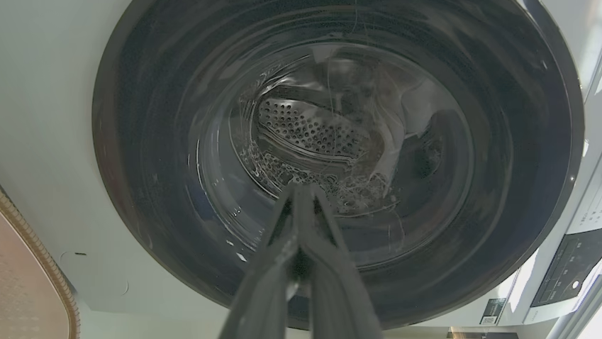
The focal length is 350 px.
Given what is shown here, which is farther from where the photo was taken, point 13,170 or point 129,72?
point 13,170

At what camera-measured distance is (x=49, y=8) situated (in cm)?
32.8

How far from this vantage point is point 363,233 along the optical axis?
465 millimetres

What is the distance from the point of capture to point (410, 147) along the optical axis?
389 mm

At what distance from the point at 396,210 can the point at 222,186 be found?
21.9 centimetres

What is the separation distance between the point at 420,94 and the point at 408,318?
0.300 metres

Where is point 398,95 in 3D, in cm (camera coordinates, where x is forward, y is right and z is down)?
(35.0, 9.8, -7.3)

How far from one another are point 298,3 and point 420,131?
17.8 centimetres

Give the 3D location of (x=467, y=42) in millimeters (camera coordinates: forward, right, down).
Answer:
(286, 136, -104)

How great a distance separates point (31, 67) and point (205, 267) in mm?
302

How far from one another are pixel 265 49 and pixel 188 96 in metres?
0.091

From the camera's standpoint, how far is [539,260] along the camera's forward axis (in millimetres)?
424

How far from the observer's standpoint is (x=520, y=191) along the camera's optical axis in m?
0.342

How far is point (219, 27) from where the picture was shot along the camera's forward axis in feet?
1.012

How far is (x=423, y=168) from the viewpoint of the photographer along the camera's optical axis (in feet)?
1.287

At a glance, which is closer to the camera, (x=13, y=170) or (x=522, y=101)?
(x=522, y=101)

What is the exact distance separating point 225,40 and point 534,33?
0.833ft

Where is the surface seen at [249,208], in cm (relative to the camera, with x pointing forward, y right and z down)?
(45.5, -6.8, 5.1)

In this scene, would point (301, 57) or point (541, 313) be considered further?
point (541, 313)

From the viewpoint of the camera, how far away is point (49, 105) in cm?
38.5

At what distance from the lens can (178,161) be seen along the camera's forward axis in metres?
0.387
